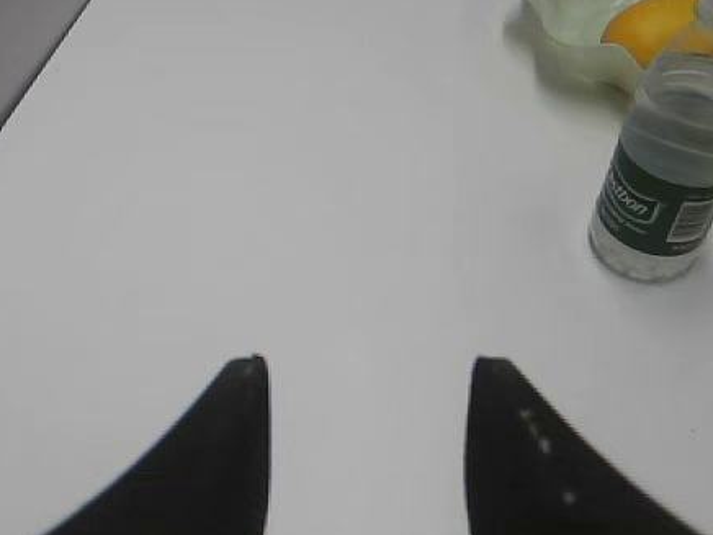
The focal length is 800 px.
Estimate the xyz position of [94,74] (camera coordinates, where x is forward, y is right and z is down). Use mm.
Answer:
(547, -182, -133)

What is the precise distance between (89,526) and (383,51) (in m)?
0.525

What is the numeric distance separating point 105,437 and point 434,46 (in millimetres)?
352

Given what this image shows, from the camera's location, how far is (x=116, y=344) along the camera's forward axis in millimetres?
414

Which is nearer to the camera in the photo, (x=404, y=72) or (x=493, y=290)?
(x=493, y=290)

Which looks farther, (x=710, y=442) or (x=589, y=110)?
(x=589, y=110)

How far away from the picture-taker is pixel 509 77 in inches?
21.76

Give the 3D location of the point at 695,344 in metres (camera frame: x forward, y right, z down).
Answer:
(0.420, 0.173, 0.039)

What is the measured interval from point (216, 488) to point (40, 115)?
490 millimetres

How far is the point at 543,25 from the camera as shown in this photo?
52.2 centimetres

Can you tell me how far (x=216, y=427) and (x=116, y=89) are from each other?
48.6cm

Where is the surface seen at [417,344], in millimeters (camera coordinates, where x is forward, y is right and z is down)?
(416, 31, 39)

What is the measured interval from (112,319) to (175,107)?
170 mm

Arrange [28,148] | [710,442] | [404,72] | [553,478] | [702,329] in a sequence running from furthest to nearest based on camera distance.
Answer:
[404,72]
[28,148]
[702,329]
[710,442]
[553,478]

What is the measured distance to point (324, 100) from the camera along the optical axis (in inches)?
21.02

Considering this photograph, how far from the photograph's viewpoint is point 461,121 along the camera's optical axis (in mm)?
523

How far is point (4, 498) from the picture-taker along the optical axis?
365 mm

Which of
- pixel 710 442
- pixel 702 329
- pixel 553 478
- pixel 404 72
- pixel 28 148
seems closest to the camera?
pixel 553 478

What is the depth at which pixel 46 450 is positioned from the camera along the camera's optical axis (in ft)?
1.244

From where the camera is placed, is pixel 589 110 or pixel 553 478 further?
pixel 589 110

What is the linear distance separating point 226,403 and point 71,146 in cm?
44.3

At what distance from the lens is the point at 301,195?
0.480 meters

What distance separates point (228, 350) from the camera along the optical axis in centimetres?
41.3
